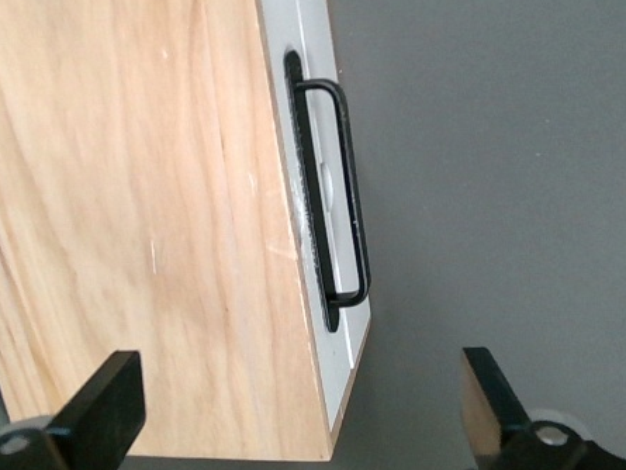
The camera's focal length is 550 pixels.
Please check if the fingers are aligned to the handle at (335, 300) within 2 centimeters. no
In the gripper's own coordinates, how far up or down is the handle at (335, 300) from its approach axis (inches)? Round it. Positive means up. -2
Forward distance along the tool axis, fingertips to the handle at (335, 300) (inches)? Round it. 9
